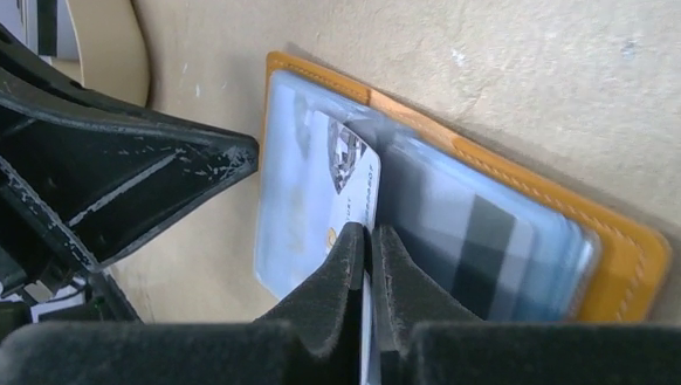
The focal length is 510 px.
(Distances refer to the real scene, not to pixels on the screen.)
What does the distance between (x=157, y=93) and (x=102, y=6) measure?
6.4cm

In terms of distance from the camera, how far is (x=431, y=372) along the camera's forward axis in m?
0.033

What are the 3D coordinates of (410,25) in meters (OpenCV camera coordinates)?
(0.021, -0.050, 0.148)

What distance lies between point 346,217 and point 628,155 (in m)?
0.087

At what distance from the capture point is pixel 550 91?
114 mm

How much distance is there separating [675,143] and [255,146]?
161mm

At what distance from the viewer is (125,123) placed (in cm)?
19.9

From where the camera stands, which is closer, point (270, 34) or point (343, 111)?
point (343, 111)

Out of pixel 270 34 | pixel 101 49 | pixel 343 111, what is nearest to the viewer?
pixel 343 111

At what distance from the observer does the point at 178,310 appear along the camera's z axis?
0.384 meters

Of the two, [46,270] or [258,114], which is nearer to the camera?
[46,270]

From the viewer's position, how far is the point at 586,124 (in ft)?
0.356

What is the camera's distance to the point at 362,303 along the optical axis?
8.8 centimetres

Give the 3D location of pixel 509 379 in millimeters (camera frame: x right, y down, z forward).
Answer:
(11, 12, 32)

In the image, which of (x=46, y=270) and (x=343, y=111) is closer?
(x=343, y=111)

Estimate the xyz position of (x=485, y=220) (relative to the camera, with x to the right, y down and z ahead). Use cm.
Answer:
(3.6, 0.7, 12.6)

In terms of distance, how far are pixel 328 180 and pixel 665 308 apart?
0.106m

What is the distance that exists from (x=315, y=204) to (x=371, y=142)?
38mm

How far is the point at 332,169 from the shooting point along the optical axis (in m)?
0.171

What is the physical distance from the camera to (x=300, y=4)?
0.194 m

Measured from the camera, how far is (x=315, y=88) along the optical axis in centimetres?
18.0

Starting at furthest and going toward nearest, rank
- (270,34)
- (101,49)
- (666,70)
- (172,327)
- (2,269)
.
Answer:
(101,49) > (270,34) > (2,269) > (666,70) > (172,327)

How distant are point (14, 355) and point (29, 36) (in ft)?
1.415
